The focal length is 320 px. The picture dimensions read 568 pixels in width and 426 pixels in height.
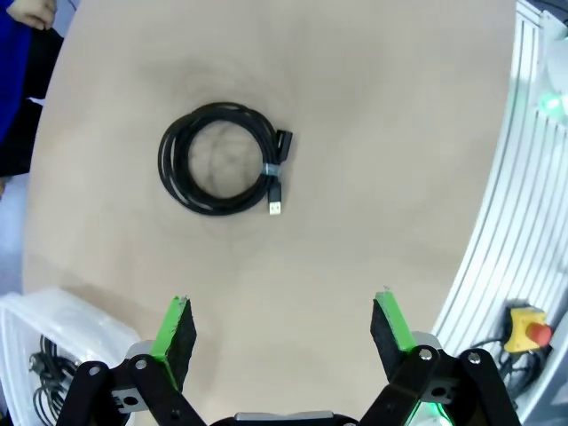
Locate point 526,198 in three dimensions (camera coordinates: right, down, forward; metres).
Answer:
(0.449, -0.039, 0.470)

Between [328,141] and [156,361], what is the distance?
0.956 ft

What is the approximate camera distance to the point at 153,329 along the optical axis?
1.275 ft

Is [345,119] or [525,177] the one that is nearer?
[345,119]

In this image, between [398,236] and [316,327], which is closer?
[398,236]

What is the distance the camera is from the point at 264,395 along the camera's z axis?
393 mm

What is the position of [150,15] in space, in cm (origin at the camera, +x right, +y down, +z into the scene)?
(-16.7, -25.8, 32.5)

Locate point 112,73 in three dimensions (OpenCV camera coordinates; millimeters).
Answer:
(-217, -186, 340)

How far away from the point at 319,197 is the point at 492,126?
0.23 meters

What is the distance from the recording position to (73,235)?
0.38 m

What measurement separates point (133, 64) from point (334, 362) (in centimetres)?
45.2

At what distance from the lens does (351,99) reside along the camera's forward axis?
0.33 metres

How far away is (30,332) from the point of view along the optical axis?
355 millimetres

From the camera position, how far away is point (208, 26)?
0.33m

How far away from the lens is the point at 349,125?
33.4cm

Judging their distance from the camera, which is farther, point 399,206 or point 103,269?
point 103,269

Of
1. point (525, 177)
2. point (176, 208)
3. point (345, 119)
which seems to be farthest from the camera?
point (525, 177)

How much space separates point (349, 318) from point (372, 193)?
0.15m

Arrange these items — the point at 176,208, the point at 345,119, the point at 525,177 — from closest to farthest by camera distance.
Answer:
the point at 345,119
the point at 176,208
the point at 525,177

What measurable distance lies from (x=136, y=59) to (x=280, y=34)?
18.0cm

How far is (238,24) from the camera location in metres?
0.32

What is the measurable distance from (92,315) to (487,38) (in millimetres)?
625

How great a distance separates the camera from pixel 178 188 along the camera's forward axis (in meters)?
0.33
